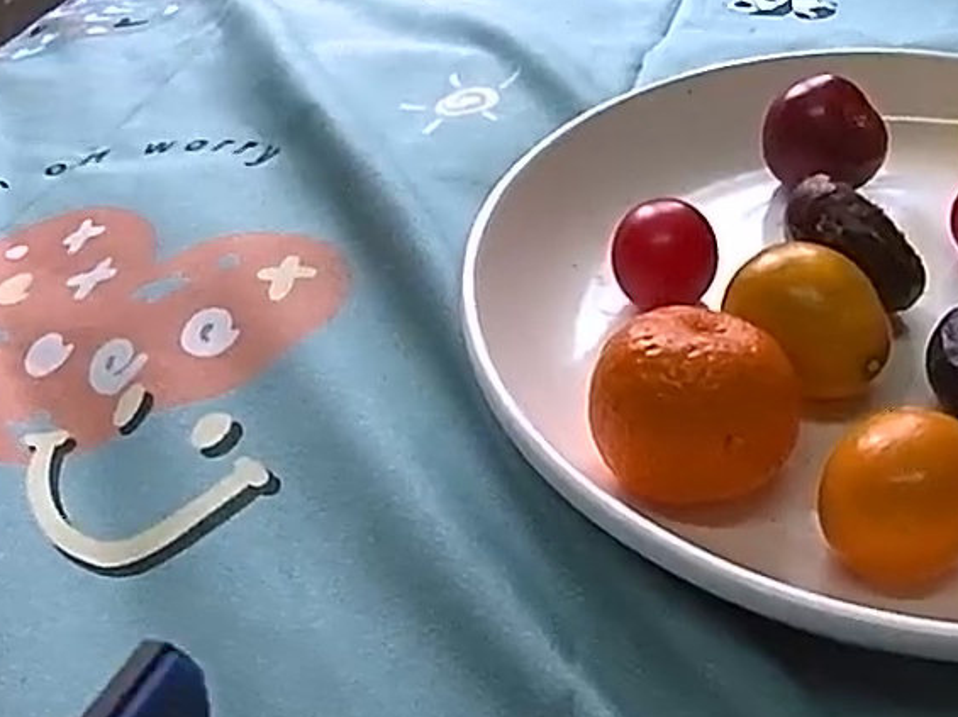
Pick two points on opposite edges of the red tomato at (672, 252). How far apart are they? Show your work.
True size ~ 2.9 cm
Endpoints: (610, 260), (716, 247)
Size in pixels = sqrt((716 - 610)**2 + (260 - 247)**2) = 107 px
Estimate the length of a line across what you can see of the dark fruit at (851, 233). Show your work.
True size ~ 4.3 cm
Endpoints: (793, 190), (923, 287)
Size in pixels = sqrt((923 - 793)**2 + (287 - 190)**2) = 162 px
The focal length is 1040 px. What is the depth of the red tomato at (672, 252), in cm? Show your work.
Depth = focal length * true size / size in pixels = 1040 * 2.9 / 107 = 28.2 cm
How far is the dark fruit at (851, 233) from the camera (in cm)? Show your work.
Depth = focal length * true size / size in pixels = 1040 * 4.3 / 162 = 27.6 cm
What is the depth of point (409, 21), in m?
0.474
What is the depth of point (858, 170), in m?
0.317
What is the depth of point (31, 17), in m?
0.936
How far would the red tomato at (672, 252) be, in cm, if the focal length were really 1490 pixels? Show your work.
Depth = focal length * true size / size in pixels = 1490 * 2.9 / 107 = 40.4 cm
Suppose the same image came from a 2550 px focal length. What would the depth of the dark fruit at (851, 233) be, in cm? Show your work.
Depth = focal length * true size / size in pixels = 2550 * 4.3 / 162 = 67.7 cm
